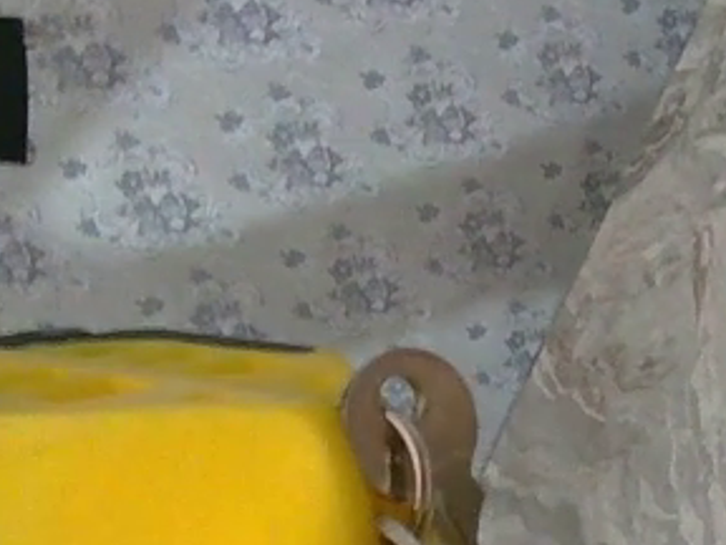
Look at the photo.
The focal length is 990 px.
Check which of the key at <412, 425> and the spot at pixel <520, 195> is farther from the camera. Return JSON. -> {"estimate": "spot at pixel <520, 195>"}
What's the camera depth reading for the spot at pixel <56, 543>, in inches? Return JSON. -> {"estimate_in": 3.4}
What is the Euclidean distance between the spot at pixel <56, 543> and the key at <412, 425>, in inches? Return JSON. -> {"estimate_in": 1.2}
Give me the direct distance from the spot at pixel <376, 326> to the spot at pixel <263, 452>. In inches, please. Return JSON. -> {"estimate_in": 21.7}
